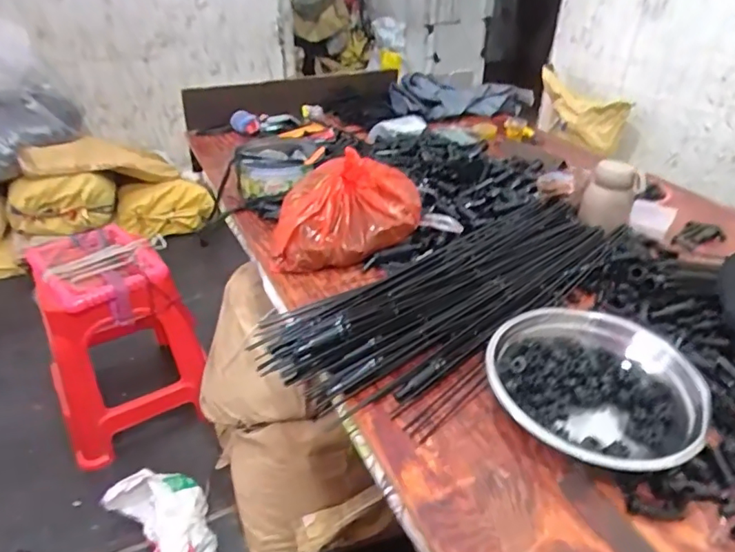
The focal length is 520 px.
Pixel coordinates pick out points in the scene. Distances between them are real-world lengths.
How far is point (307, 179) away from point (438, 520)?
2.032 ft

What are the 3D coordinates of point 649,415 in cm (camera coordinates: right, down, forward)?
(31.0, 15.2, 56.8)

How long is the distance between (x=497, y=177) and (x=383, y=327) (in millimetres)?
575

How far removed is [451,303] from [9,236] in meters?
2.14

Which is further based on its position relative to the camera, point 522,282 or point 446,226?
point 446,226

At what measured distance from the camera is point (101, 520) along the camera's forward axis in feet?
4.02

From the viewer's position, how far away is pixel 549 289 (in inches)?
28.98

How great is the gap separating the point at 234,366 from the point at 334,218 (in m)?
0.46

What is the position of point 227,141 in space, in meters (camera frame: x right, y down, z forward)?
(-0.363, -0.350, 1.346)

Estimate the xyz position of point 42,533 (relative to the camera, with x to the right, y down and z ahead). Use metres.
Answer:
(-0.777, 0.616, 1.238)

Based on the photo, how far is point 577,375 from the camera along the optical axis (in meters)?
0.62

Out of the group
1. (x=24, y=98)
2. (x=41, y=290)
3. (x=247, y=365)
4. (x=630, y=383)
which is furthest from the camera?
(x=24, y=98)

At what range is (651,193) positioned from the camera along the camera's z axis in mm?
1066

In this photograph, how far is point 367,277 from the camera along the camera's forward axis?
83.6 centimetres

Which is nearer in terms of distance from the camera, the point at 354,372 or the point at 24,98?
the point at 354,372

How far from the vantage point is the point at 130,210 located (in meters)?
2.33

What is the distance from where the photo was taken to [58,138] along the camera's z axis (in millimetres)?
2091

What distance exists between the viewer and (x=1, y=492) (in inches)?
52.38

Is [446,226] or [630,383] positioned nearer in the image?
[630,383]

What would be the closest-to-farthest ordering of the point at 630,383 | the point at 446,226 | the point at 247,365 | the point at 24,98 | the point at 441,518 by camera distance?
the point at 441,518 < the point at 630,383 < the point at 446,226 < the point at 247,365 < the point at 24,98

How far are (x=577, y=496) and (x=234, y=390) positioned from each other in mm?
805

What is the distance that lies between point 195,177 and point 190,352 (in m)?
1.32

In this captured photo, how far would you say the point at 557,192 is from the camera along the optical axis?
3.085 ft
